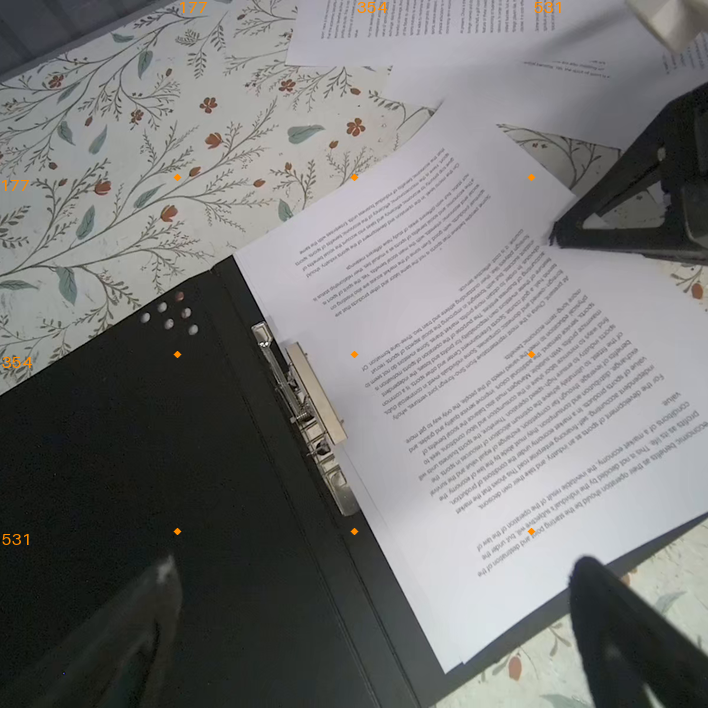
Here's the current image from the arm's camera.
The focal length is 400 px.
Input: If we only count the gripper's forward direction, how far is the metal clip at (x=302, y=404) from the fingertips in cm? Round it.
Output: 17 cm
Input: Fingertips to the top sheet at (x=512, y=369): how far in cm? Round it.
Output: 20 cm
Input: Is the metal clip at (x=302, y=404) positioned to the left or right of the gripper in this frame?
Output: left
